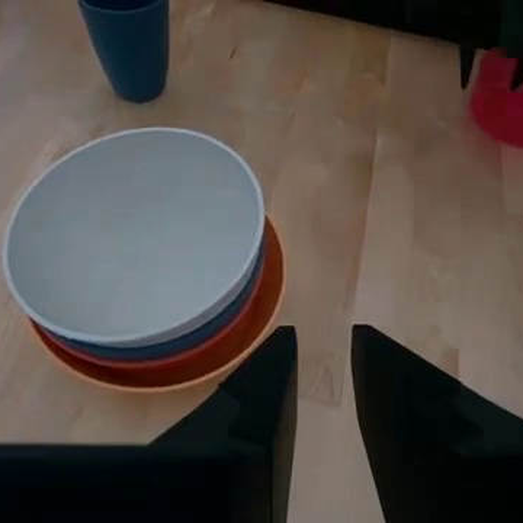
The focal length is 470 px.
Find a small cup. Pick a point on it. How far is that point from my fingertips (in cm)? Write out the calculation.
Where the fingertips would meet: pixel (322, 348), depth: about 11.0 cm
Small cup: pixel (127, 22), depth: about 39.3 cm
Forward = object depth - fingertip depth = 39.3 - 11.0 = 28.3 cm
Right of the fingertips: about -13.7 cm
Down from the fingertips: about -22.4 cm
Straight-line distance = sqrt(forward^2 + right^2 + down^2) = sqrt(28.3^2 + (-13.7)^2 + (-22.4)^2) = 38.6 cm
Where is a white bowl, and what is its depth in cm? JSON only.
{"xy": [134, 238], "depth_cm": 33.1}
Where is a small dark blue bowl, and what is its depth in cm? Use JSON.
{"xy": [185, 342], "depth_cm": 25.5}
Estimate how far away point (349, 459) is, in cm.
32.3
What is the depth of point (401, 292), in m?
0.395
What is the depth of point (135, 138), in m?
0.315
